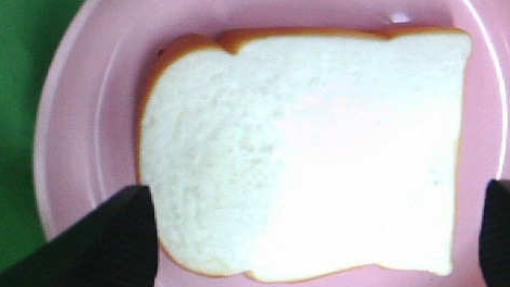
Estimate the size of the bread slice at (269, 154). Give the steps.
True size ≈ 12.6 cm
Endpoints: (138, 156), (457, 153)
Apparent size = √((457 − 138)² + (156 − 153)²) = 319 px
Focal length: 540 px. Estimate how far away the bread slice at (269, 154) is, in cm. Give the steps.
Distance = focal length × true size / apparent size = 540 × 12.6 / 319 = 21.3 cm
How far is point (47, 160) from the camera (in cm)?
17.7
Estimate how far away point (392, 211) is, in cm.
22.1
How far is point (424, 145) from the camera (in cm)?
22.0
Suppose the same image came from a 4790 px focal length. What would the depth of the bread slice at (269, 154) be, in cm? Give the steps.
Distance = focal length × true size / apparent size = 4790 × 12.6 / 319 = 189.2 cm
